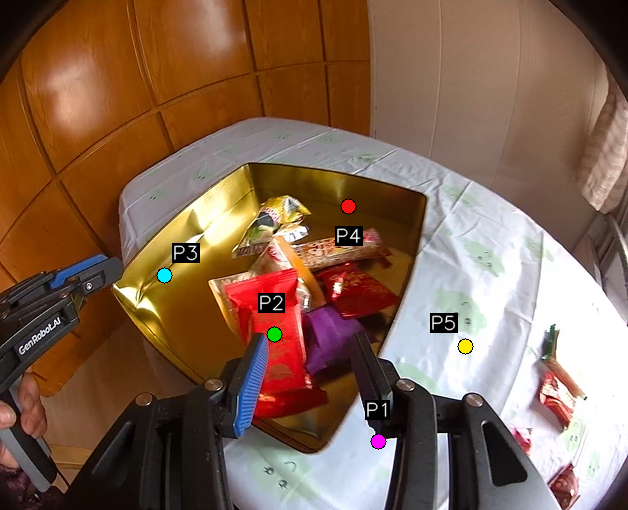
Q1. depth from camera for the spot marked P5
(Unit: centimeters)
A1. Roughly 18.4 cm from the viewpoint.

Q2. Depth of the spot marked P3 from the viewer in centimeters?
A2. It's 27.5 cm away.

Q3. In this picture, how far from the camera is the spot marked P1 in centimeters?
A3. It's 14.7 cm away.

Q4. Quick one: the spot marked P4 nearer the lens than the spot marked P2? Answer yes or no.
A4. no

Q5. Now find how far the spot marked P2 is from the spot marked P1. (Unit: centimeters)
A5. Straight line: 11.9 cm.

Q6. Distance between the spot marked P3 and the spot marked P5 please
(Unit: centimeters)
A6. Approximately 35.3 cm.

